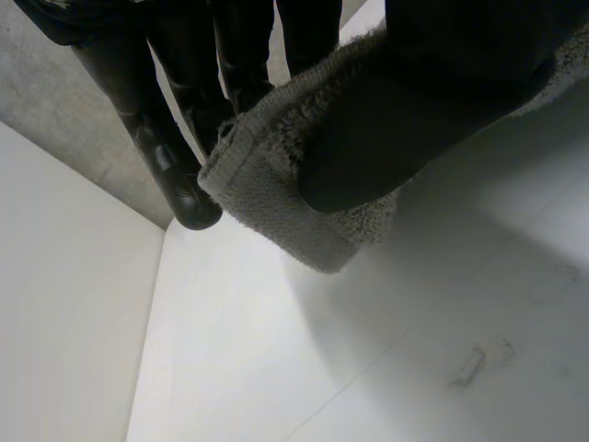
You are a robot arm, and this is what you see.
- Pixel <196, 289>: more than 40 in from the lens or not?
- nope
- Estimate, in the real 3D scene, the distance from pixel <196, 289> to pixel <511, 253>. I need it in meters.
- It comes to 0.304 m.
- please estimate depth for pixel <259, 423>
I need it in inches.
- Roughly 7.6 in.
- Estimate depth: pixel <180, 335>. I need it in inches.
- About 13.2 in from the camera.
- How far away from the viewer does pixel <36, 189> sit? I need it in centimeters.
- Depth: 47.5 cm.
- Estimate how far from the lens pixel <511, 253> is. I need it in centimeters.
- Depth: 14.0 cm.
